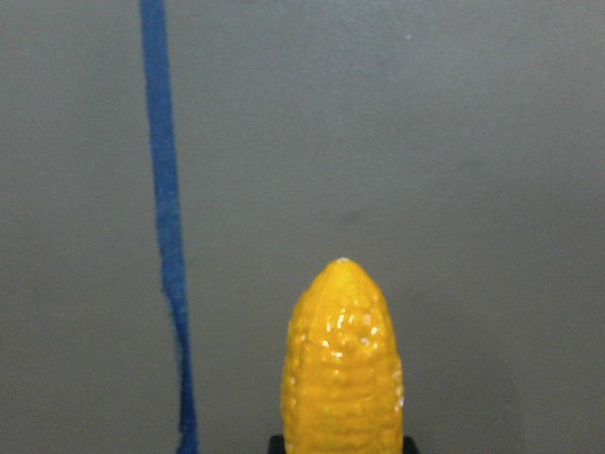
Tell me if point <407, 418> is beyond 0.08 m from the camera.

yes

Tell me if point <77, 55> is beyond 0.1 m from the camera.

yes

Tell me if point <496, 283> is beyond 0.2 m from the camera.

no

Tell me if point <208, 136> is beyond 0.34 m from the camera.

no

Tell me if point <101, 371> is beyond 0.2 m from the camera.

no

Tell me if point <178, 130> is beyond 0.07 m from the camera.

yes

